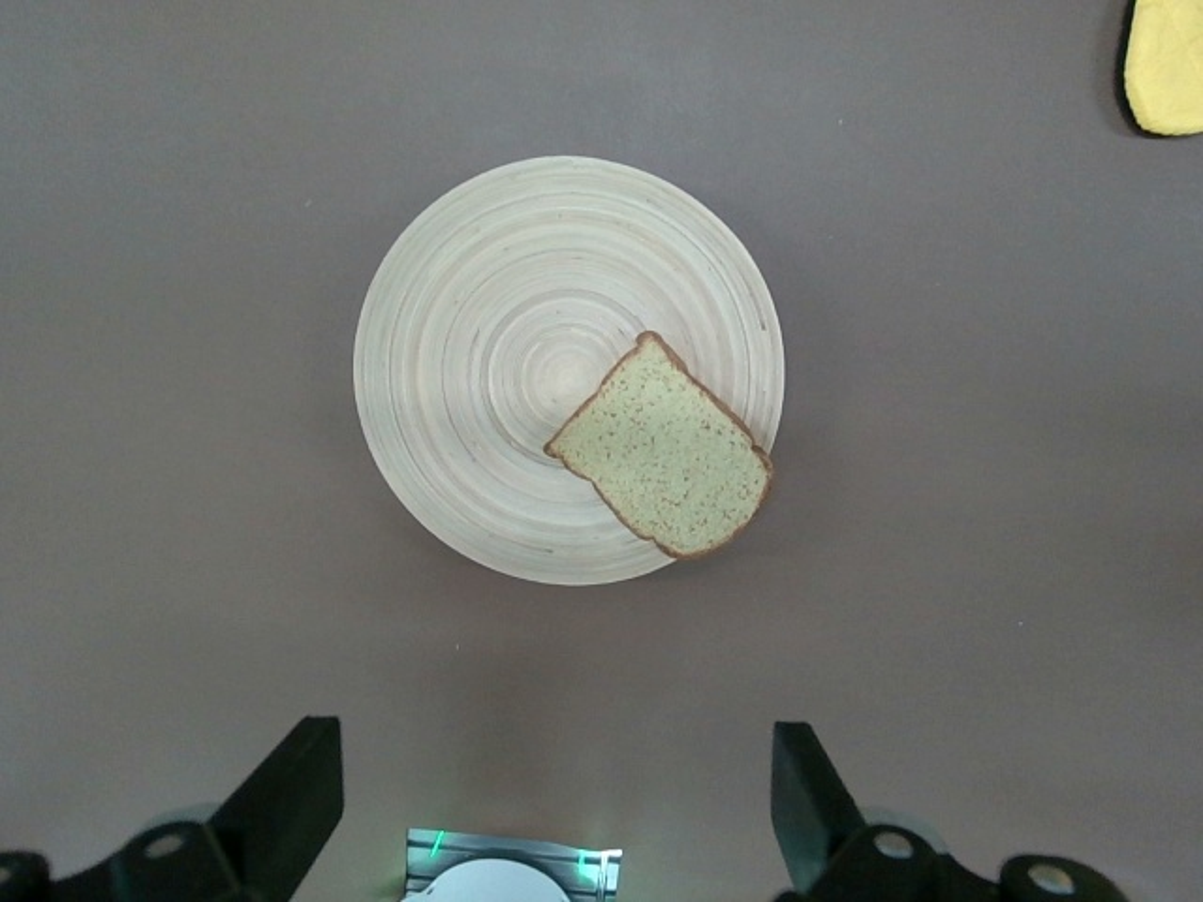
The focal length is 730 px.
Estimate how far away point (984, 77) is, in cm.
47.8
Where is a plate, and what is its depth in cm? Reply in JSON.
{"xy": [529, 277], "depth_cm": 51.0}
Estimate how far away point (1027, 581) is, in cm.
57.8
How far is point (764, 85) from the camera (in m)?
0.48
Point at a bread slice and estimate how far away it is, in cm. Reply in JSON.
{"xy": [662, 450], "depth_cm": 51.3}
